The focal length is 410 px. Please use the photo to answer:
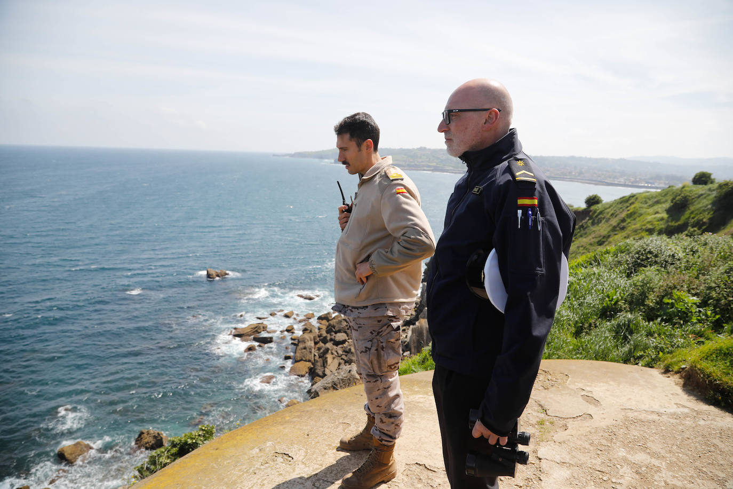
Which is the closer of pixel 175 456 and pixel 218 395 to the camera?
pixel 175 456

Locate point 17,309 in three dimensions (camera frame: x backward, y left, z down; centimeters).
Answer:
(-2580, 2200, 412)

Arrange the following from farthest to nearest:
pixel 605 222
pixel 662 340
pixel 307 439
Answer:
pixel 605 222 → pixel 662 340 → pixel 307 439

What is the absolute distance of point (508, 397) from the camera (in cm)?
167

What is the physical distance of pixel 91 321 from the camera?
24.6 m

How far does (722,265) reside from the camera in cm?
614

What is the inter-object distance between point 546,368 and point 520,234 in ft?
12.6

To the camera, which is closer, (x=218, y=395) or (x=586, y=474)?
(x=586, y=474)

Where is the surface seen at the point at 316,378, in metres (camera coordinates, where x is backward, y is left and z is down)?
(-18.34, 2.23, 6.01)

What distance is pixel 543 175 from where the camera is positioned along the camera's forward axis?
6.34 feet

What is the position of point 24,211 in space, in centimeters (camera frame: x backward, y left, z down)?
(-5597, 4670, -456)

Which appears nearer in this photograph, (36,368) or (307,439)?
(307,439)

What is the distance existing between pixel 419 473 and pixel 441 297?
1907 mm

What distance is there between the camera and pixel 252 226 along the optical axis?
54469 millimetres

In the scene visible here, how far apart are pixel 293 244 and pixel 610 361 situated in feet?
137

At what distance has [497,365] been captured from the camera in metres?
1.71

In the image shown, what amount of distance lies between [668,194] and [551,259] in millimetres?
37679

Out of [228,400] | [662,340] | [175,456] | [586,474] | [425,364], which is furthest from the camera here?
[228,400]

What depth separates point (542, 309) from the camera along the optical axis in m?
1.70

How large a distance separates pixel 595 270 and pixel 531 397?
4333mm

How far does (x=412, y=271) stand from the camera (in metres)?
3.13

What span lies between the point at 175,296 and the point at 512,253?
3050cm

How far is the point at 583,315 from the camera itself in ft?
20.6
